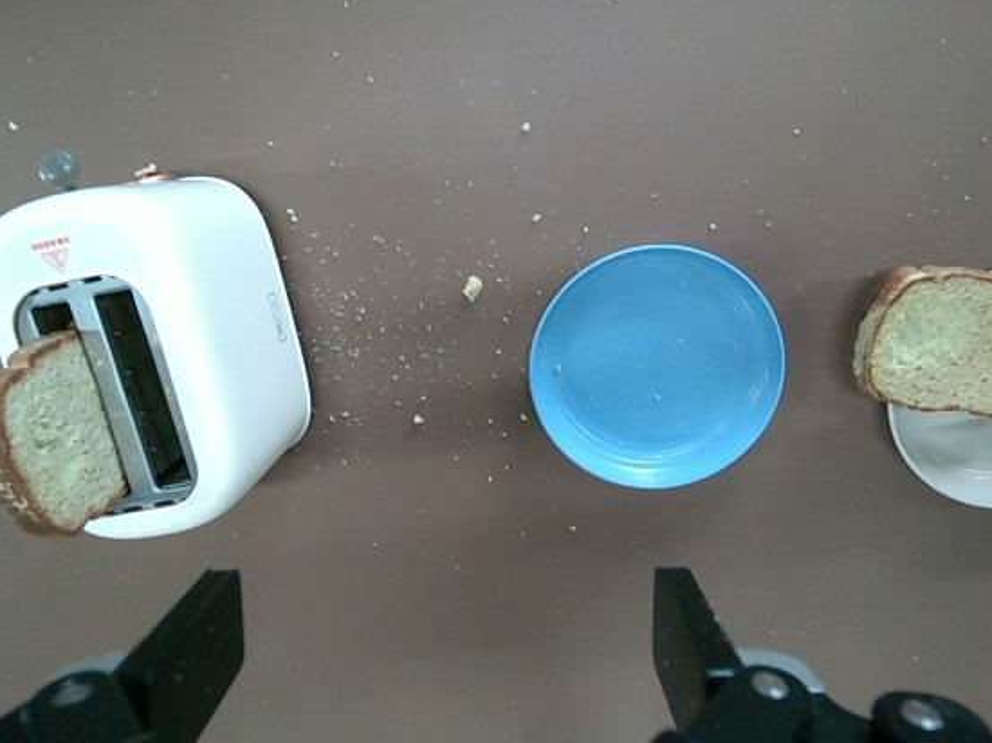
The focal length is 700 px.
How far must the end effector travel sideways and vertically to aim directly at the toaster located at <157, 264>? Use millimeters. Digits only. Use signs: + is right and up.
(-188, +72)
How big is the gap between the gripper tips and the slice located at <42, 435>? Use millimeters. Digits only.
322
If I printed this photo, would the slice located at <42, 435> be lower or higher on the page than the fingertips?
higher
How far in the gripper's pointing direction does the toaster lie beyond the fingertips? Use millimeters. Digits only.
251
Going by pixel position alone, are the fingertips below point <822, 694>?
no
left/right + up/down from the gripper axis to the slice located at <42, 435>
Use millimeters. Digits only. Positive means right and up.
(-239, -21)
